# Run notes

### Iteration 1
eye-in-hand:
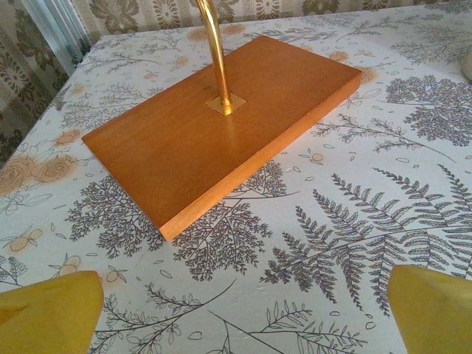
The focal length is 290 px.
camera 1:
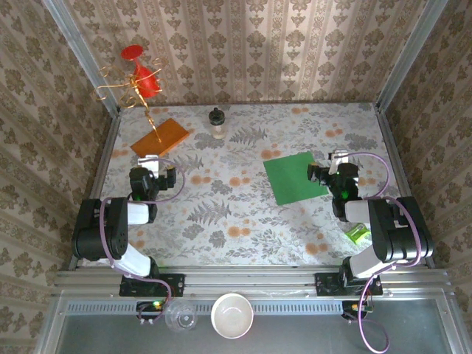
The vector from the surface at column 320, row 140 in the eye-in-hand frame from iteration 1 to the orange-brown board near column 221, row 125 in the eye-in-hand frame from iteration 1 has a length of 7.8 centimeters.

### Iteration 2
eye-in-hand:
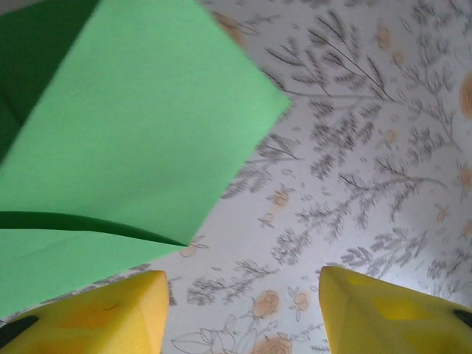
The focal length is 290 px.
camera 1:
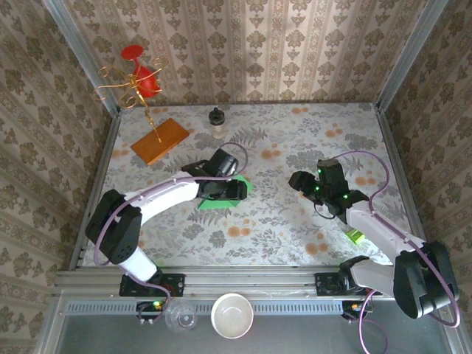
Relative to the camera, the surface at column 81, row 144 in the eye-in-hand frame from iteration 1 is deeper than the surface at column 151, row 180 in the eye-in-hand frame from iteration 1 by 5.5 centimeters.

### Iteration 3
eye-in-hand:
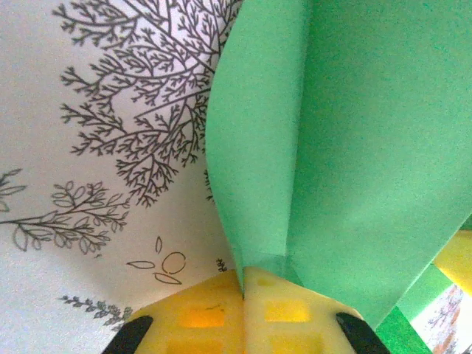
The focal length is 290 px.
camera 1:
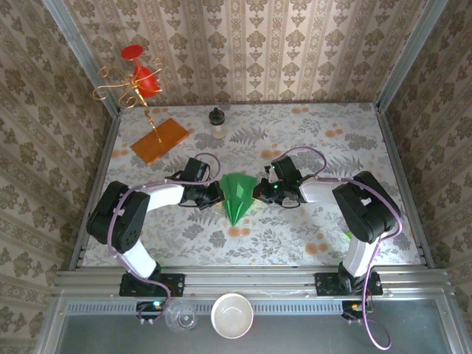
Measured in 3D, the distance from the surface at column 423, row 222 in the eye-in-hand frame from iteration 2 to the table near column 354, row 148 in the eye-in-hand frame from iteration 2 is 9.5 centimeters.
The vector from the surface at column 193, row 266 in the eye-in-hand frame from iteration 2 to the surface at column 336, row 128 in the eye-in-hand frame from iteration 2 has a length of 12.6 centimeters.
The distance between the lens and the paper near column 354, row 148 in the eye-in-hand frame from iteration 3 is 8.5 centimeters.
